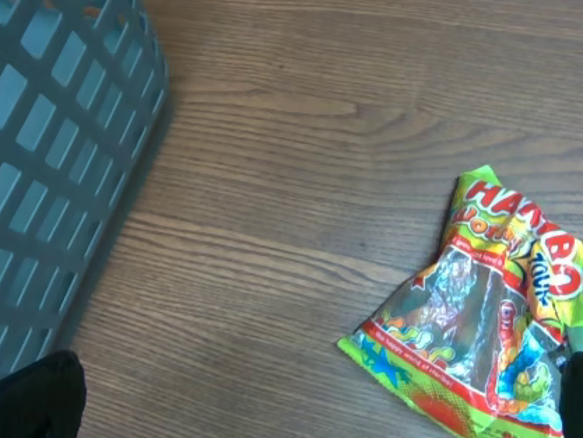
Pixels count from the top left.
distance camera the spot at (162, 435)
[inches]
12.1 in.
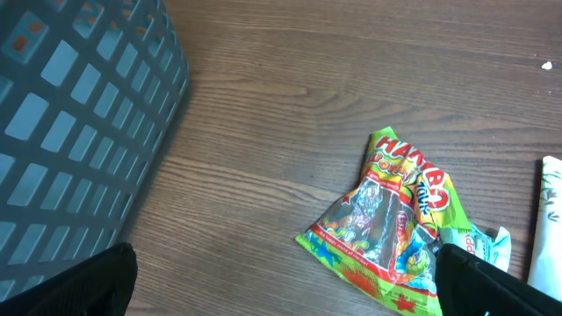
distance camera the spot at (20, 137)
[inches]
6.3 in.
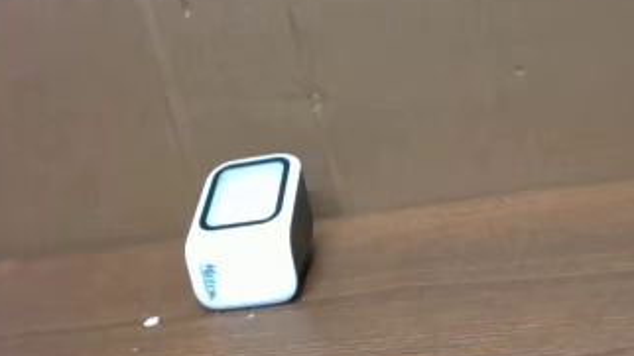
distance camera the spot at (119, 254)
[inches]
28.3 in.
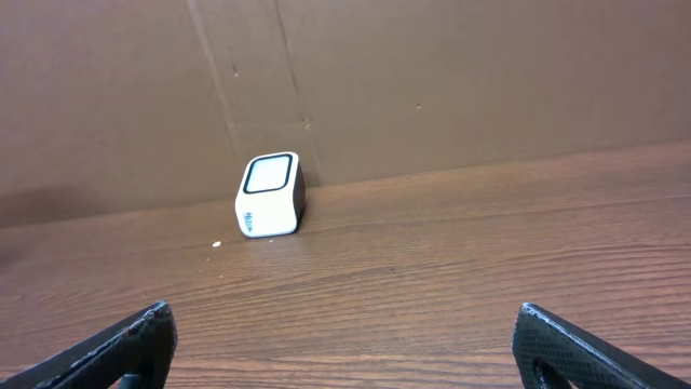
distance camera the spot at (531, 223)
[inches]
17.1 in.
